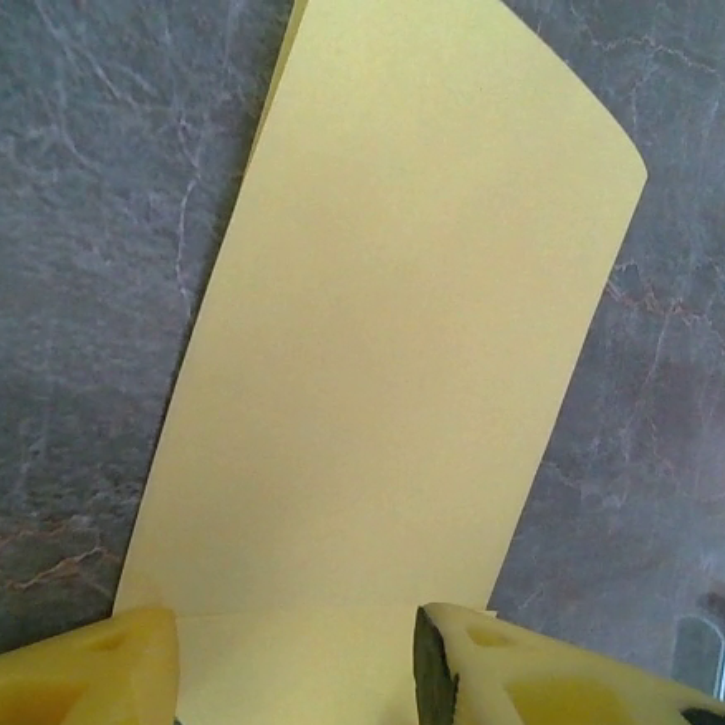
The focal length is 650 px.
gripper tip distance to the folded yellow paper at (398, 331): 2 in
